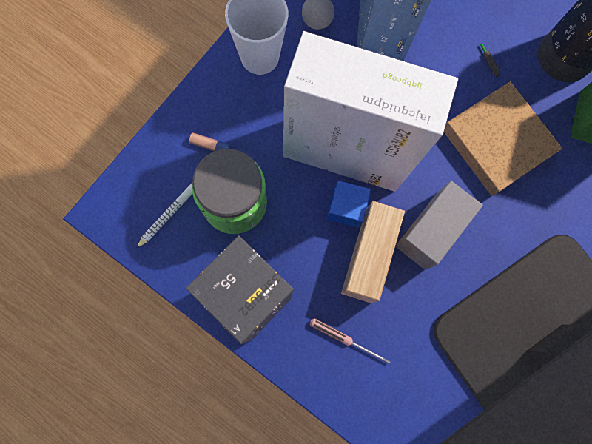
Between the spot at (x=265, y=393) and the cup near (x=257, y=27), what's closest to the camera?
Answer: The cup near (x=257, y=27).
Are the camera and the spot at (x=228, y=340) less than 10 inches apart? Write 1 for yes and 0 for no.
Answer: 0
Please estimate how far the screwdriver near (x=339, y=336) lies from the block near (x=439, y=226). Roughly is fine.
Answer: 7 inches.
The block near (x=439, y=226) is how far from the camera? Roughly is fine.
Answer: 25 inches.
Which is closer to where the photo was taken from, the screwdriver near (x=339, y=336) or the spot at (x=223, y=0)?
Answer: The screwdriver near (x=339, y=336).
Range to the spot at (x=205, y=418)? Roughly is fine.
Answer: 52 inches.
